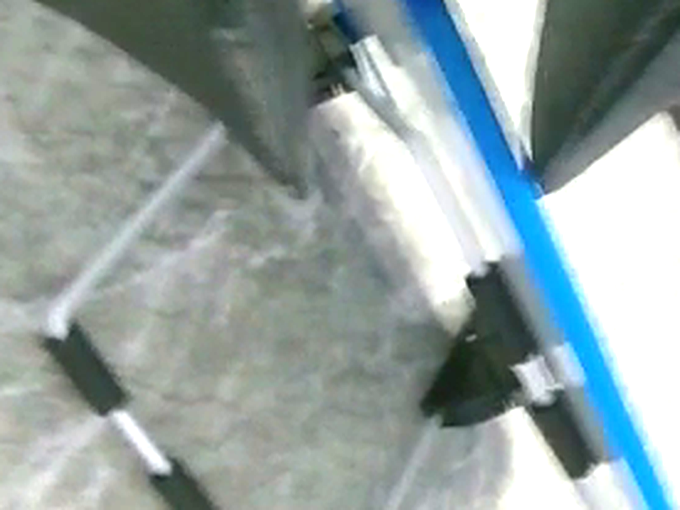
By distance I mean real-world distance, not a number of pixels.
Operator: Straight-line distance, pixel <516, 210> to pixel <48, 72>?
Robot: 16.5 centimetres
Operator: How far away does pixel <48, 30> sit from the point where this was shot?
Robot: 26.5 centimetres
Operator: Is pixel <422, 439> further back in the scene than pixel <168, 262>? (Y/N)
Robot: Y
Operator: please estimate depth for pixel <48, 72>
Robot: 26.3 centimetres
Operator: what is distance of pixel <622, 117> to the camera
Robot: 10.8 centimetres
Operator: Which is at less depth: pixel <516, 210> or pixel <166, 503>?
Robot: Pixel <516, 210>
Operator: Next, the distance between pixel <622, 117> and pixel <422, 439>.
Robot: 29.0 centimetres
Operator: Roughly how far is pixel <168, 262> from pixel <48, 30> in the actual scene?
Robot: 7.2 centimetres
